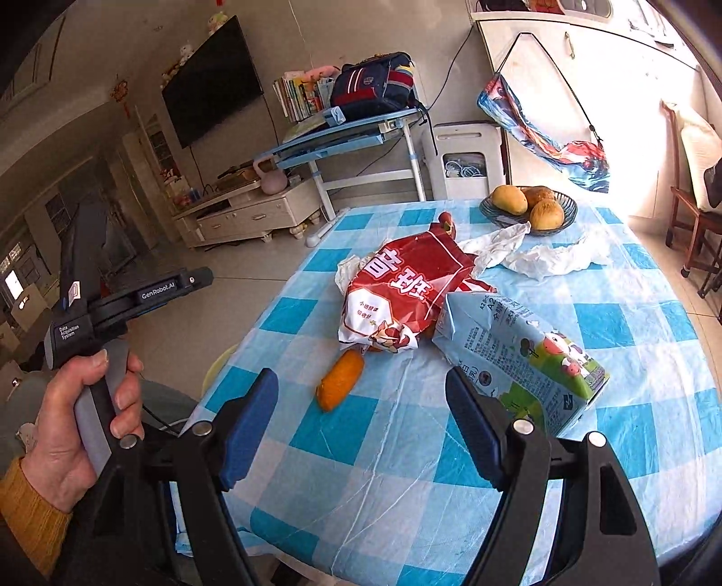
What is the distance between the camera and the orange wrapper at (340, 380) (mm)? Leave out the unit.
203

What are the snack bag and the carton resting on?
They are on a table covered with a blue and white checked tablecloth.

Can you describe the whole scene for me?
A table with a blue and white checked cover holds a red snack bag, a light blue carton lying on its side, an orange elongated item, some crumpled white tissues and a dark bowl of round brownish items. Behind it are a blue desk with a backpack and books, a wall-mounted TV and a low cabinet. A hand on the left holds a black and grey gripper device, and dark gripper jaws reach in from the bottom.

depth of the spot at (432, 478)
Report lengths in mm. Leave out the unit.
142

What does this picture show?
It shows a home interior where a gripper is held over a checked tabletop with a red snack bag, a blue carton, an orange elongated item and a bowl of round brownish items.

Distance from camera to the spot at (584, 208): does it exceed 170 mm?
Yes

